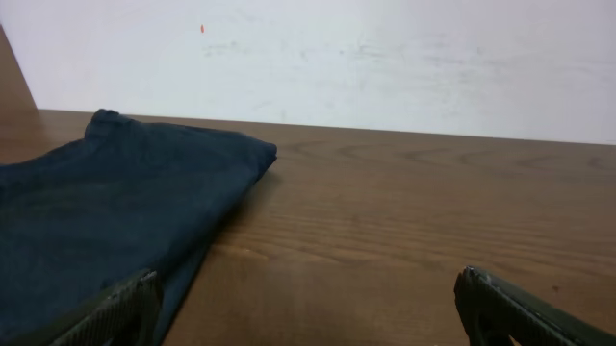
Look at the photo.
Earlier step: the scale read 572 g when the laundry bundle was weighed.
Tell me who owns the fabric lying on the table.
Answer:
Can't tell from the photo.
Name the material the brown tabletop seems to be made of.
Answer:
Wood, or a wood-look surface.
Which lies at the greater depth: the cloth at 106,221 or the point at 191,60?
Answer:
the point at 191,60
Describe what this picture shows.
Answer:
A dark blue cloth lies on the left of a brown wood-grain table in front of a white wall, with black gripper tips at the bottom corners.
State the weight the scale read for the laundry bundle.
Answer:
572 g
